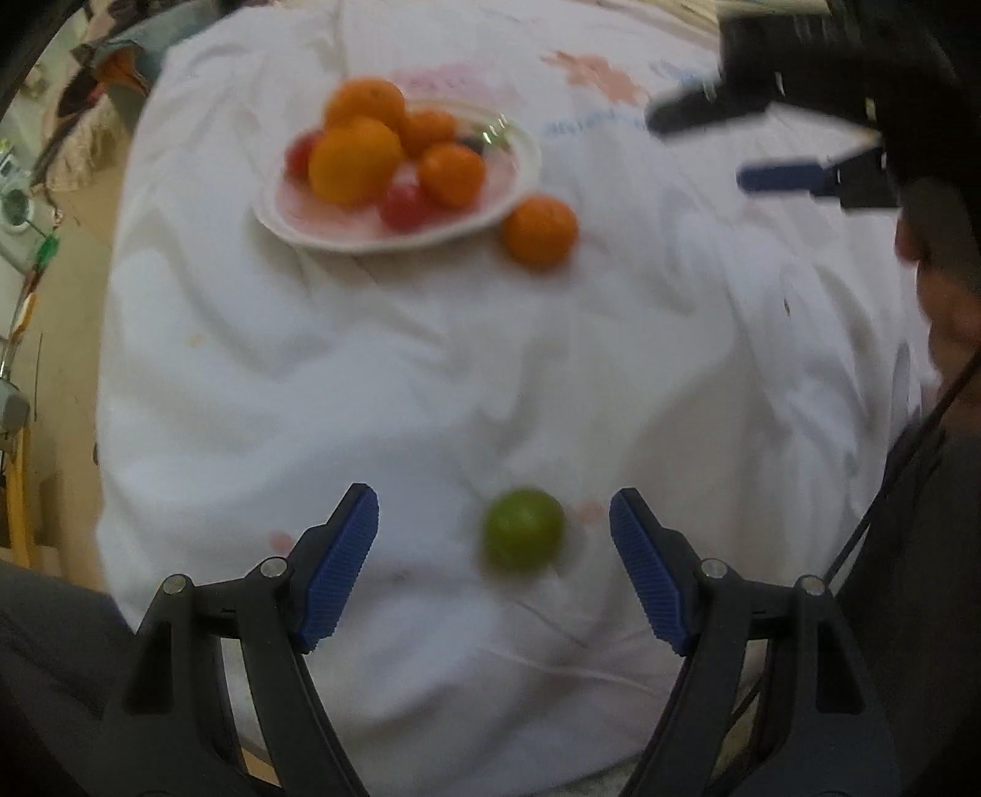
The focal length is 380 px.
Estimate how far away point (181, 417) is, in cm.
14.1
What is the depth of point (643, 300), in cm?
19.7
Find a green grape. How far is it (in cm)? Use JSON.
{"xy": [523, 531], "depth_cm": 12.8}
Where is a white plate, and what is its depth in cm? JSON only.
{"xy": [522, 178], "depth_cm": 21.3}
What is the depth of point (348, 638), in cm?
12.0
